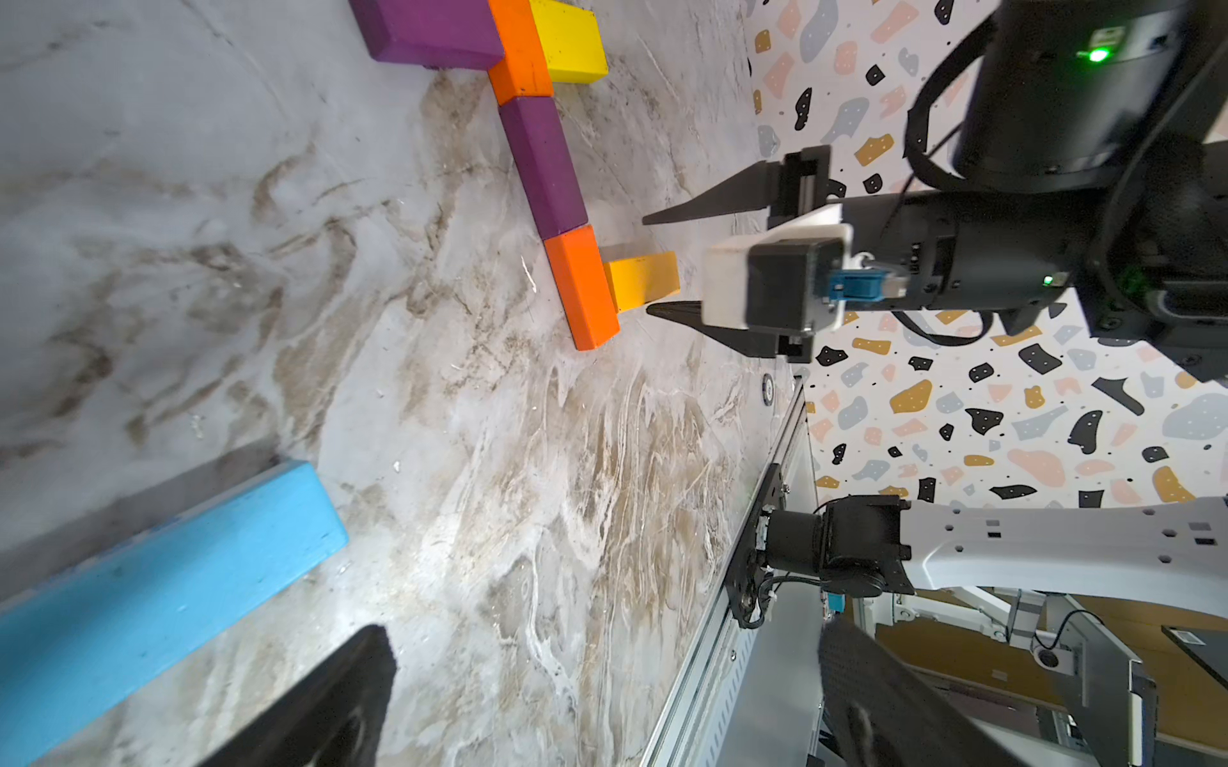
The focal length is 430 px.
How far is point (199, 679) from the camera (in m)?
0.118
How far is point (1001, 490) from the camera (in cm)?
65.4
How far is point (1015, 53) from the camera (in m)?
0.158
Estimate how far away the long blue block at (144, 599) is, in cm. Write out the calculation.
Physical size ≈ 2.9 cm
Opposite edges: (111, 551), (183, 656)
Size in the image = √((183 - 111)² + (656 - 551)²) = 127 px
Distance from the camera = focal length × physical size / size in the image = 430 × 2.9 / 127 = 9.8 cm
